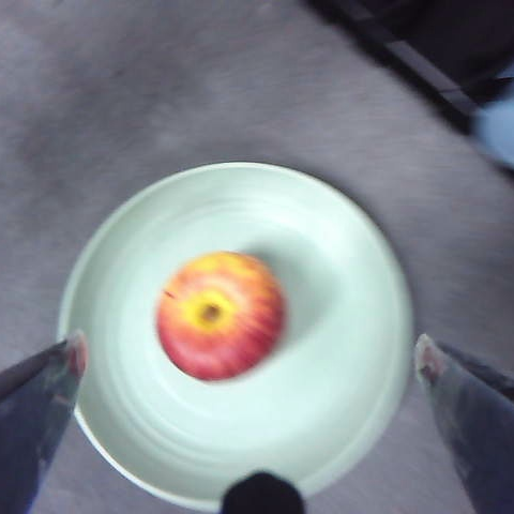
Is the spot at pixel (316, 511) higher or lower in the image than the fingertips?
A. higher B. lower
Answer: B. lower
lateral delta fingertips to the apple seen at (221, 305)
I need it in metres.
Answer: Left by 0.016 m
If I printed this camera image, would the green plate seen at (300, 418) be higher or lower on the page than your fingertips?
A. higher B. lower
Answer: B. lower
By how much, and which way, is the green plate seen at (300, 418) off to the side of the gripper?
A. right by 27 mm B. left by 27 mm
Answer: A. right by 27 mm
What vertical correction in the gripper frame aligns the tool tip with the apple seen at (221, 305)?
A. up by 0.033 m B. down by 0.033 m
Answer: B. down by 0.033 m
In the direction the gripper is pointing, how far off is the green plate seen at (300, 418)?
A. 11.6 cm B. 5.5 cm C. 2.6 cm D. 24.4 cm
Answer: A. 11.6 cm
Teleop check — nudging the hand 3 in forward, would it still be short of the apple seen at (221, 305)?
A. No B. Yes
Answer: B. Yes
